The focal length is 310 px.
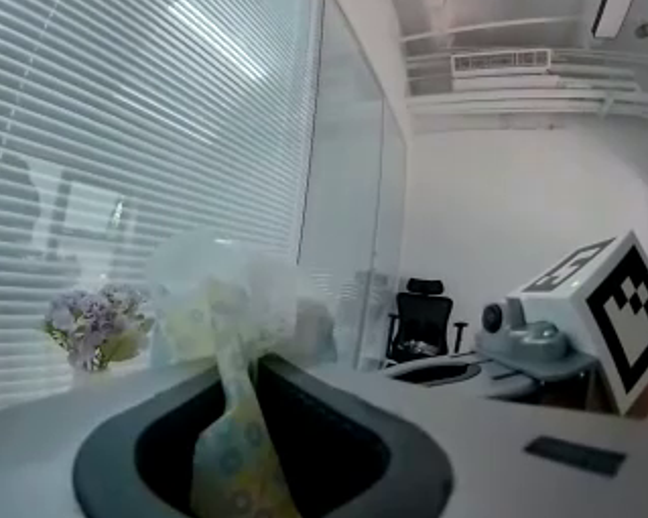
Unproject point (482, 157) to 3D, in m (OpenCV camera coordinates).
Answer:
(1.595, -0.939, 2.872)

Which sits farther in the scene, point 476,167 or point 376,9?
point 476,167

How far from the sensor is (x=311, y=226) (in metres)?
1.188

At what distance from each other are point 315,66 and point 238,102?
550 mm

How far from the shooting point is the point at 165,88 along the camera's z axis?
0.501 meters

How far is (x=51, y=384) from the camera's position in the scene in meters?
0.380

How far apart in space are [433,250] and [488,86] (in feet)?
5.322

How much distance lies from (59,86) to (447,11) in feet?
9.947

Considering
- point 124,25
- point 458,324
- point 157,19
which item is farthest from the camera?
point 458,324

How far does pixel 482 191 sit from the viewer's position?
2852mm

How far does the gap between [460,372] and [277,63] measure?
982 mm

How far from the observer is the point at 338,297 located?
156.0cm

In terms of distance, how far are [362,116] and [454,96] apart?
1.643 meters

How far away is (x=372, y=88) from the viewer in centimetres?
179.5

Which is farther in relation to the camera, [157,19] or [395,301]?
[395,301]

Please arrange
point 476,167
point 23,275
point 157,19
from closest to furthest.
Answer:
point 23,275
point 157,19
point 476,167

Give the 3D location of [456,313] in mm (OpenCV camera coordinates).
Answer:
(1217, 517, 2862)

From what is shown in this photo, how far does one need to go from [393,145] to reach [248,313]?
2.469 meters

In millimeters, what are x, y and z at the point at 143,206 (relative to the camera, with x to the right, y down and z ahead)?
(-341, -94, 509)

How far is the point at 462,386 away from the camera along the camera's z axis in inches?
6.14

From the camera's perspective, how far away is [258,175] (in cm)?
84.3

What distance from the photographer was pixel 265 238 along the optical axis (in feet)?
2.991

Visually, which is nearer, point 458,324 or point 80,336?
point 80,336
